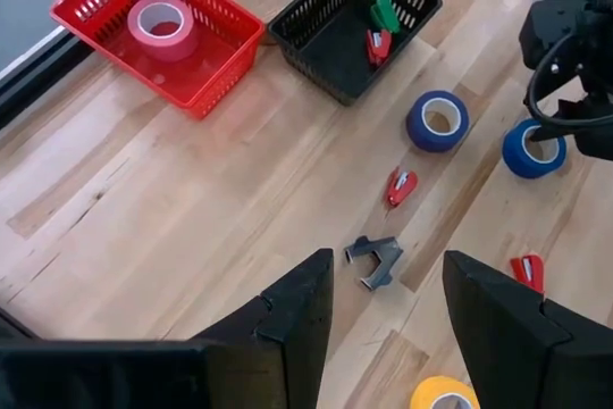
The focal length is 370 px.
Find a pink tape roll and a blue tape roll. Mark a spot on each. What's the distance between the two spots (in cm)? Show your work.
Pink tape roll: pixel (162, 28), depth ≈ 38.8 cm
Blue tape roll: pixel (439, 101), depth ≈ 40.9 cm
Gap across the image ≈ 30.8 cm
Depth gap = 40.9 - 38.8 = 2.1 cm
Total distance = √(gap across the image² + depth gap²) = √(30.8² + 2.1²) = 30.9 cm
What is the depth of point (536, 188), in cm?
43.5
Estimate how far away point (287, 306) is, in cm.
7.0
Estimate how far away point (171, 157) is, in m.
0.371
